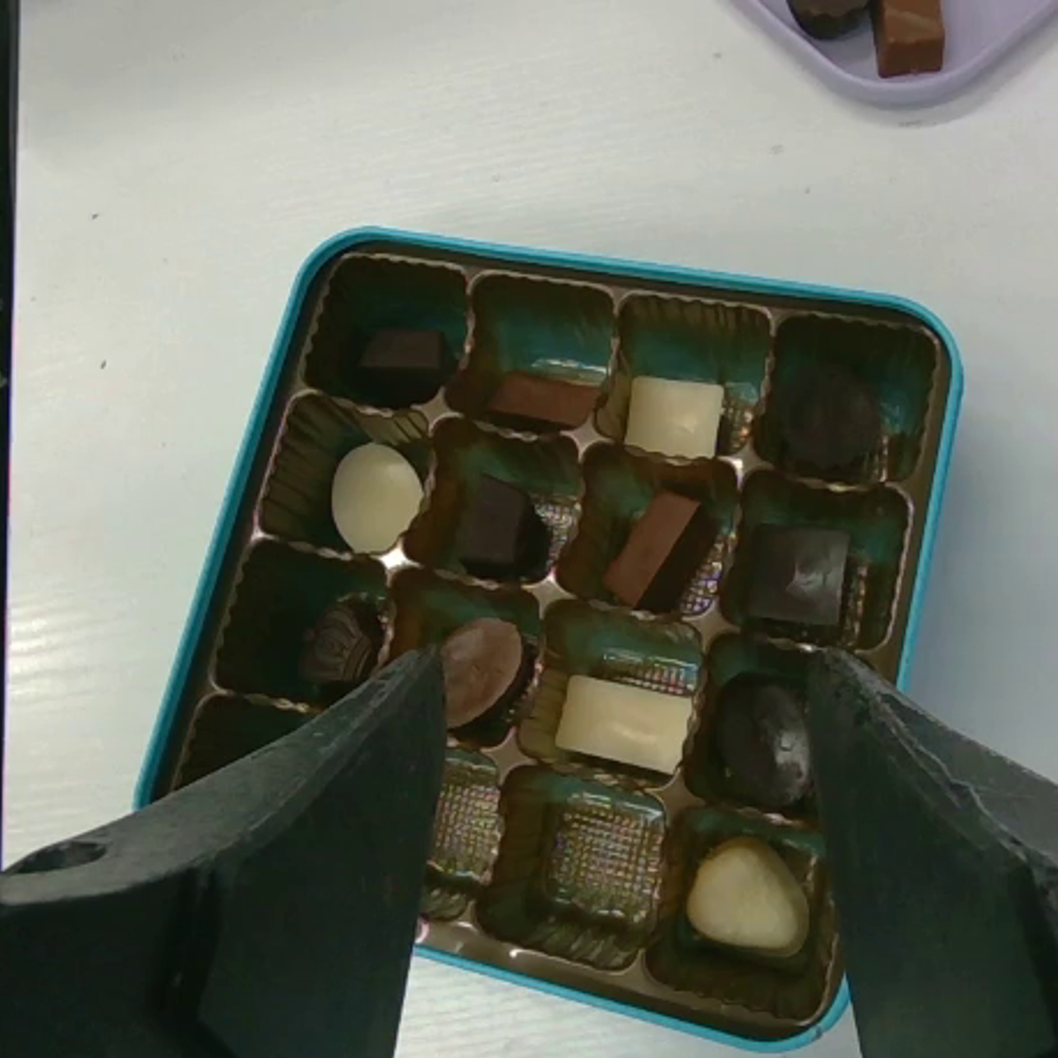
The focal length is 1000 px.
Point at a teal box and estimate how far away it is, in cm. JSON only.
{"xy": [575, 835], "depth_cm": 27.2}
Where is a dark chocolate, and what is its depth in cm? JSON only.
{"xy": [798, 554], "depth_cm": 26.1}
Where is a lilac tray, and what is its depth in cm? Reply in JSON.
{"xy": [980, 44], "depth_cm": 32.4}
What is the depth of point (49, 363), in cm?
35.6
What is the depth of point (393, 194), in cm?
34.9
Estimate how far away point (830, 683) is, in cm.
13.1
